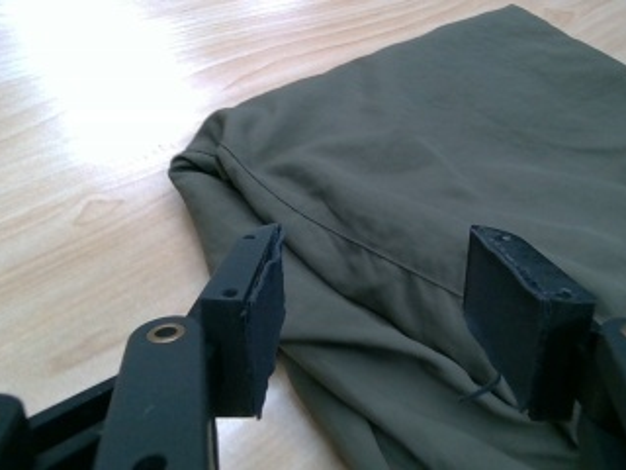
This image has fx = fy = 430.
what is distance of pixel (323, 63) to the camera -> I'd say 28.1 cm.
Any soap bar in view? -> no
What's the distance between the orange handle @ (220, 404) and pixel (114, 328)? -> The camera can't see the orange handle from here.
